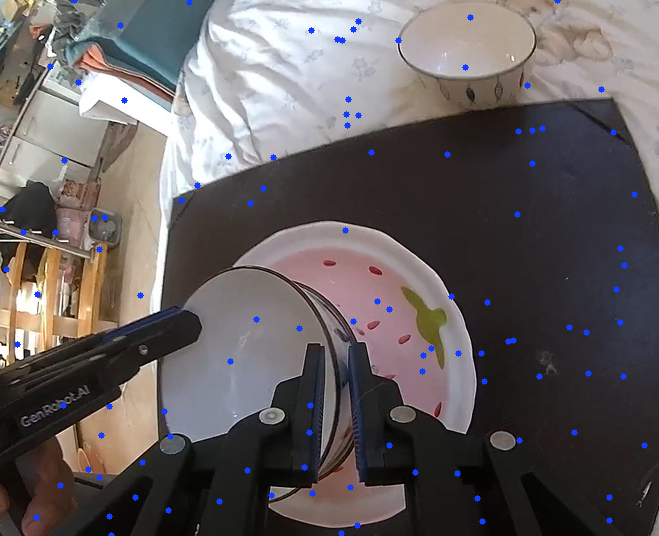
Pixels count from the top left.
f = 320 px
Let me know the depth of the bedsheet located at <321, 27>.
Roughly 32cm
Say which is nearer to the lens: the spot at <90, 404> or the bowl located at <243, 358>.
The spot at <90, 404>
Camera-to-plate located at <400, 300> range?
Roughly 19cm
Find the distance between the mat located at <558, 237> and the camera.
Roughly 17cm
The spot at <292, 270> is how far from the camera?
Roughly 23cm
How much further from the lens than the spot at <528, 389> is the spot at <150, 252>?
Roughly 104cm
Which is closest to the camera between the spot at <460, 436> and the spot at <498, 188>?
The spot at <460, 436>
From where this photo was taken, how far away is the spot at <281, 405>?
Roughly 9cm
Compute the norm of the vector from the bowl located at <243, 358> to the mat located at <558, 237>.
Roughly 21cm
